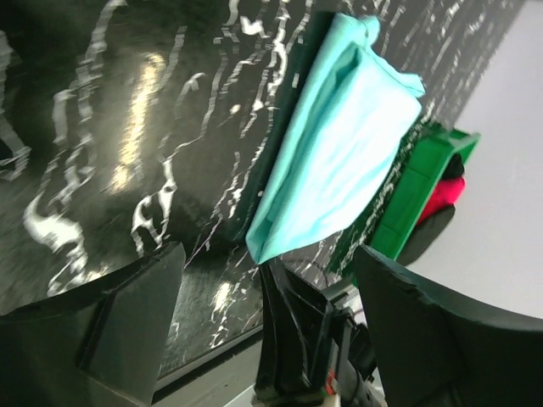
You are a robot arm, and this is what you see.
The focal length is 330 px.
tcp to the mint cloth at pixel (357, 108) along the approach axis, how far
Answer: 16.9 centimetres.
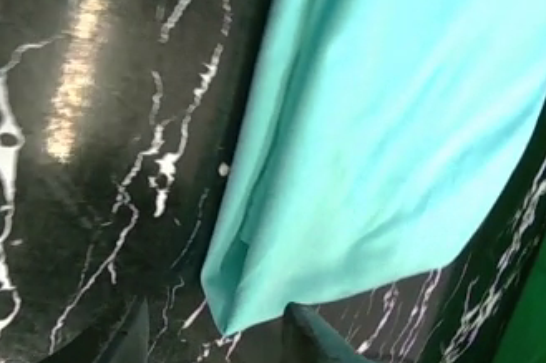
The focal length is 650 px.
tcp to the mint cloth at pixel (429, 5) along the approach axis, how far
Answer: 16.7 centimetres.
